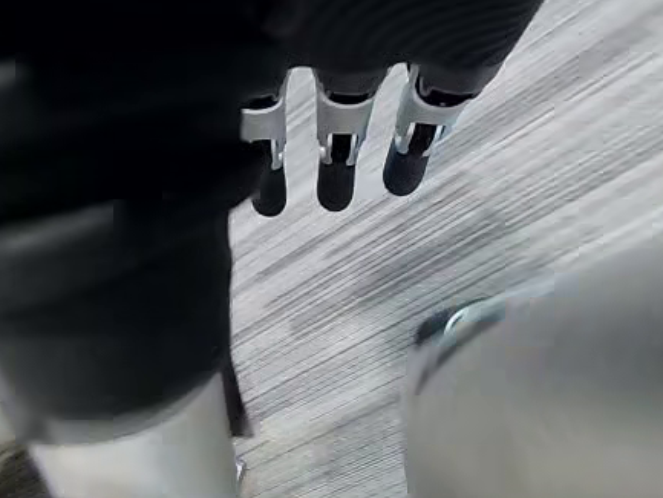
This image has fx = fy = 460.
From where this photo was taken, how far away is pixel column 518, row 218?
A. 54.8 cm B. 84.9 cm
A
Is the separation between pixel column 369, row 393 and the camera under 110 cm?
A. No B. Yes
B
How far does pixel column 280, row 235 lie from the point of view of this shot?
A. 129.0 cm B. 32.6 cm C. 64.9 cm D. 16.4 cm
C
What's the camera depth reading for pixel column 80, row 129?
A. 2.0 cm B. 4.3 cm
B
